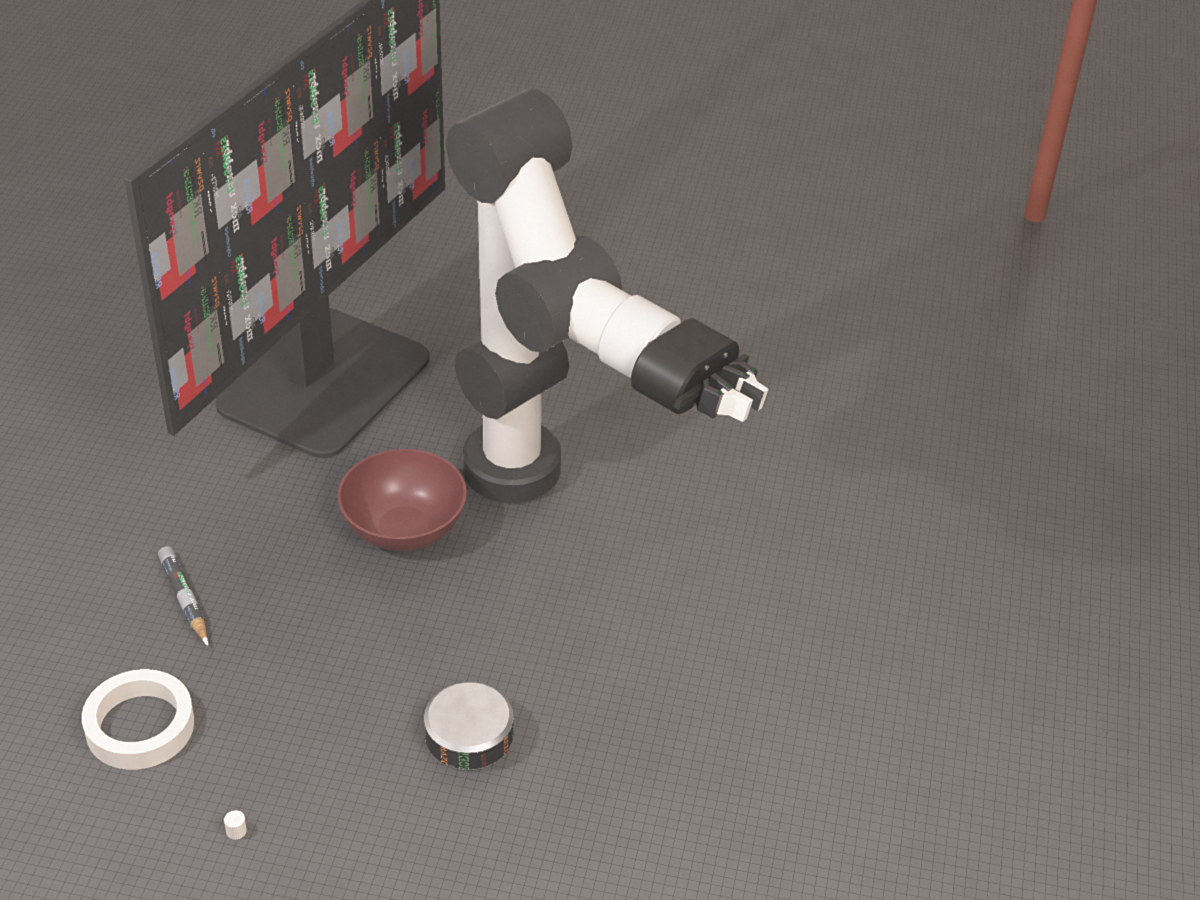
What's the range from the camera to the cap at (235, 825)? Answer in a sentence.
The depth of the cap at (235, 825) is 1.71 m.

Please tell me the depth of the monitor at (293, 231) as seen from the camera. Answer in a sentence.
The scene depth at the monitor at (293, 231) is 1.99 m.

Find the distance between the marker at (183, 591) and the camera. Answer in a sentence.
The estimated depth of the marker at (183, 591) from the camera is 1.92 m.

